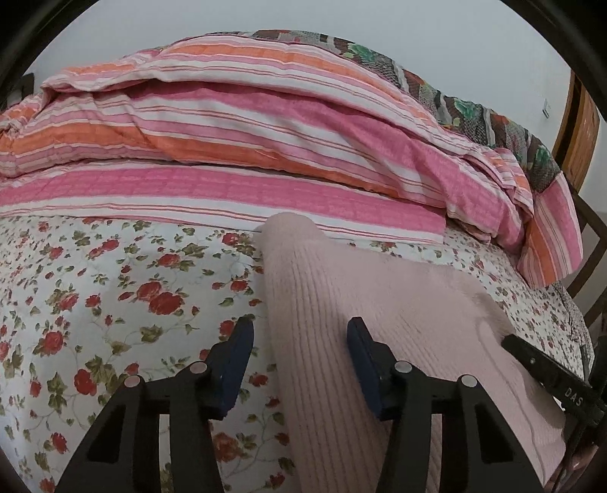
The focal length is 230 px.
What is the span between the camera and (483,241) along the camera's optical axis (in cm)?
40.4

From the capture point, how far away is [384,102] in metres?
0.242

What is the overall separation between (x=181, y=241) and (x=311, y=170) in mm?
187

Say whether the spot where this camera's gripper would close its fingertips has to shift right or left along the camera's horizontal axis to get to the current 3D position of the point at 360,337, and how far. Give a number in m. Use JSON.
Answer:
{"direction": "right", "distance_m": 0.027}

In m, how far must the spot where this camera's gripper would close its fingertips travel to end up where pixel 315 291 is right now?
0.023

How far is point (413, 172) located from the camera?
289mm

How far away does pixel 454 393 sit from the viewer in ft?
0.205

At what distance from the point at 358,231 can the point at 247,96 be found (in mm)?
214

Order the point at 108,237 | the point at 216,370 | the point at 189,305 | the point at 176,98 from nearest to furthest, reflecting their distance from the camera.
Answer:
the point at 216,370 → the point at 189,305 → the point at 108,237 → the point at 176,98

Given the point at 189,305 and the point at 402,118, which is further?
the point at 402,118

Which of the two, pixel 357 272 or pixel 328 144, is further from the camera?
pixel 328 144

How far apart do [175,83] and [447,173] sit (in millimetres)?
401

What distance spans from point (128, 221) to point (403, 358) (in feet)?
0.882

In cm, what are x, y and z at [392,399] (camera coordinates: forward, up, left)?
(6.7, -4.7, -3.2)

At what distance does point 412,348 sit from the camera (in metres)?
0.121

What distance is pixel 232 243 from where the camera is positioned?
0.217 metres

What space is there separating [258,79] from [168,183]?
0.164 m

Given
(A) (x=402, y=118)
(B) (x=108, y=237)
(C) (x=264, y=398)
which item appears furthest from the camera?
(A) (x=402, y=118)

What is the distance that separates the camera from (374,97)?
237mm

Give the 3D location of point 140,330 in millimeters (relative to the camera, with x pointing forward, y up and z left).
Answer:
(125, -45, 107)

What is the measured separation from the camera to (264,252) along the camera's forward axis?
0.631 feet

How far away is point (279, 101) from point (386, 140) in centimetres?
14.6

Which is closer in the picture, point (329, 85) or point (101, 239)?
point (101, 239)

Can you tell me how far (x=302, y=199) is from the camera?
27.6 centimetres

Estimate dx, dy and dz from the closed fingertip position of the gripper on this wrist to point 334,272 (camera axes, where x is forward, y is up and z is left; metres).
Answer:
(0.027, 0.029, -0.023)

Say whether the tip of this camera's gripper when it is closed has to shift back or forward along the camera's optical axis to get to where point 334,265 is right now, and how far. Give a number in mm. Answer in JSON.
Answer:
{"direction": "forward", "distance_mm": 33}

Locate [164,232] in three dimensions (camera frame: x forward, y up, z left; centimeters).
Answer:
(20.1, 3.1, 13.3)
